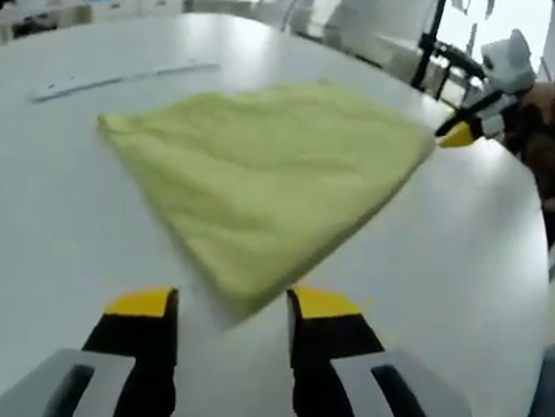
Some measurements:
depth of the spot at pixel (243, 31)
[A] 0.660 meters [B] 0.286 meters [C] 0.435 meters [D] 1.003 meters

[A]

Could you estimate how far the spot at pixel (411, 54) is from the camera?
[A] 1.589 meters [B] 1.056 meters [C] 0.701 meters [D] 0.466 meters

[A]

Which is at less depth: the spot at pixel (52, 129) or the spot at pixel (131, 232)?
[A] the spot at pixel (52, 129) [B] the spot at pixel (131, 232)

[B]

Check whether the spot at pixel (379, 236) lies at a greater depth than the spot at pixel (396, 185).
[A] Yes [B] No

[B]

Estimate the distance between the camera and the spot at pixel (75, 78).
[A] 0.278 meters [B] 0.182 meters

[A]

